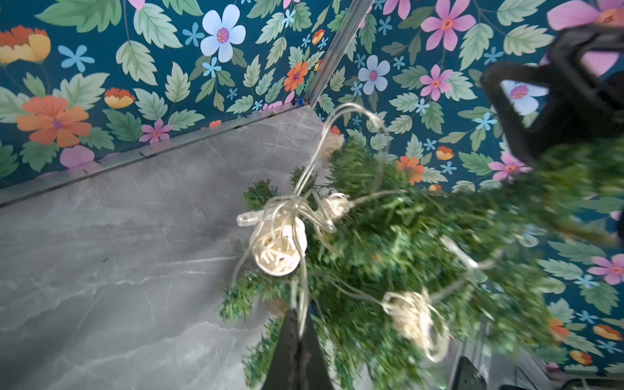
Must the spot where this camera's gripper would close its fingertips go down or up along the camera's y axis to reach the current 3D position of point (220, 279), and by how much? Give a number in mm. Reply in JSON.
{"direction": "down", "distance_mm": 81}

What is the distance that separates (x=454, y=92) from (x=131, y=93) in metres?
0.64

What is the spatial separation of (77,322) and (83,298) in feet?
0.09

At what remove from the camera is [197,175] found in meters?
0.44

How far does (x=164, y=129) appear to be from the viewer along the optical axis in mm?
437

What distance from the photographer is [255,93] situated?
537 mm

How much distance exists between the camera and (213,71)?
1.356 feet

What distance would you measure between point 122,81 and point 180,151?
0.476 ft

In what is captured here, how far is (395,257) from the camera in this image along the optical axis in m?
0.15

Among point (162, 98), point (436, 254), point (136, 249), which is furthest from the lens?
point (162, 98)

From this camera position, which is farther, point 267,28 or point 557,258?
point 557,258

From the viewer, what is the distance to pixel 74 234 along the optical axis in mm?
314

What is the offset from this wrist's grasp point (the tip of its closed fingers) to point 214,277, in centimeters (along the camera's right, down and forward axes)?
(-14.5, 7.7, 27.1)

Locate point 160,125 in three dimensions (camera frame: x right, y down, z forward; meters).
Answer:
(-0.273, -0.129, 0.422)

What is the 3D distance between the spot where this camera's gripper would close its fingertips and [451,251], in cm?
11.1

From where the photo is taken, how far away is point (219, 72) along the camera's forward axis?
42.6cm

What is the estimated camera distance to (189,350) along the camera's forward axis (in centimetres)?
31.0

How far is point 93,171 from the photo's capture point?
36.1cm

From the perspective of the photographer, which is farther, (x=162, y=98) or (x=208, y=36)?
(x=162, y=98)

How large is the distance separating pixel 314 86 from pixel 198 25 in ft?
1.34

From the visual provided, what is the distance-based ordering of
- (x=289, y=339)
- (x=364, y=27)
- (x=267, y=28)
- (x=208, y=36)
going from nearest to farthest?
(x=289, y=339)
(x=208, y=36)
(x=267, y=28)
(x=364, y=27)

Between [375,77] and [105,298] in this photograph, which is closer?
[105,298]

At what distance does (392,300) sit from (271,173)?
1.332 feet

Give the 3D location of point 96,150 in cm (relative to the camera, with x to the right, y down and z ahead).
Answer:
(-35.0, -7.4, 37.2)

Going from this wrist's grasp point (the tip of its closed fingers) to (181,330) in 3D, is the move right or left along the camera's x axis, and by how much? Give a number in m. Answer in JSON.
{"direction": "left", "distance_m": 0.174}

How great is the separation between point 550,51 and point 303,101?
636 mm

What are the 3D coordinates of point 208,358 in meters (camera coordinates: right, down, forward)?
(-0.134, 0.220, 0.314)
